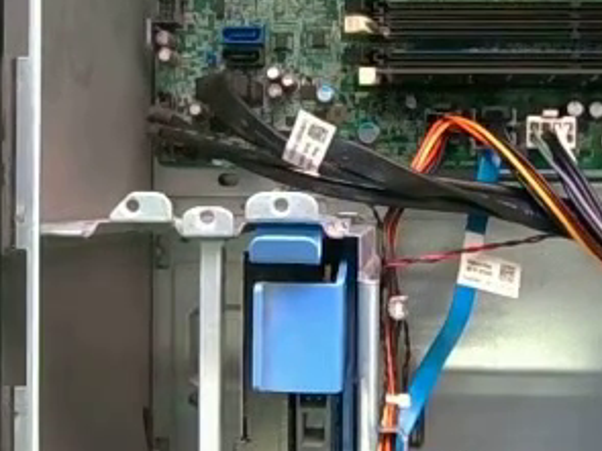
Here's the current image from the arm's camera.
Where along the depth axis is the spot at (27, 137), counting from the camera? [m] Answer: Depth: 0.191 m.
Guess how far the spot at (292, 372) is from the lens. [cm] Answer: Roughly 19.5 cm from the viewpoint.
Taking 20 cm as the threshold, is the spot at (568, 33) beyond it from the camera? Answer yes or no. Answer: Yes.
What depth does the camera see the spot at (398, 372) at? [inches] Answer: The spot at (398, 372) sits about 10.8 in away.
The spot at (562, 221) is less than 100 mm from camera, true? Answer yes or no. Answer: No.
